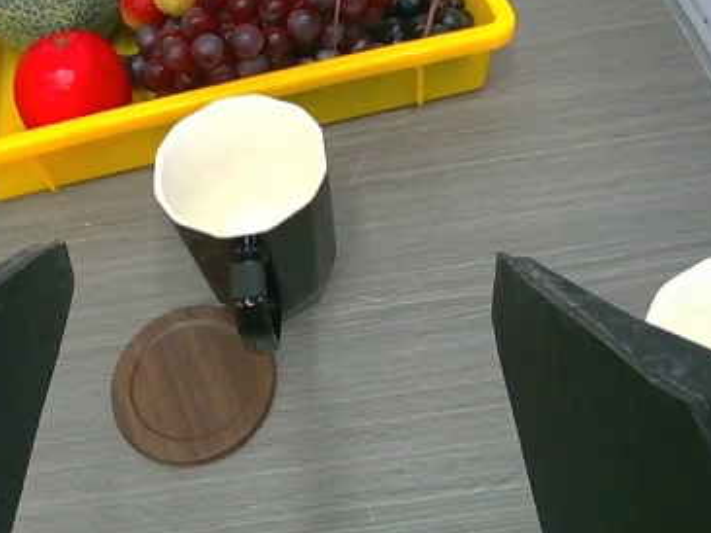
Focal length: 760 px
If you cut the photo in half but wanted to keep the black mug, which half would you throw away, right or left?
right
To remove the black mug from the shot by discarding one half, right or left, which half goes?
left
